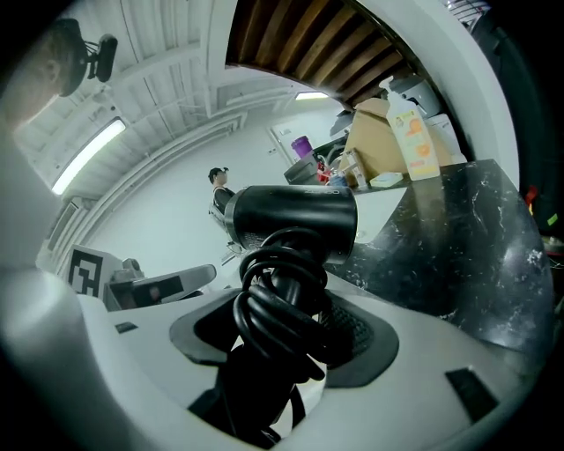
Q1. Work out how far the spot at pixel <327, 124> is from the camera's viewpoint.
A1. approximately 124.2in

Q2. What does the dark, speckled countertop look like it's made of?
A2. Polished stone or marble-look material

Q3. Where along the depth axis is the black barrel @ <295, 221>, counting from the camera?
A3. approximately 4.3in

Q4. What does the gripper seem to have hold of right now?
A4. It seems to be holding a black hair-dryer-like object with its black cord wrapped around it.

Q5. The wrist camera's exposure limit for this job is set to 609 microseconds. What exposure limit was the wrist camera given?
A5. The wrist camera's exposure limit is 609 microseconds.

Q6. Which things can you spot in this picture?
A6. Black corded device, gripper, dark countertop, pump bottle, cardboard, purple item, ceiling lights, person

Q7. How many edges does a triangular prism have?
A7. A triangular prism has nine edges.

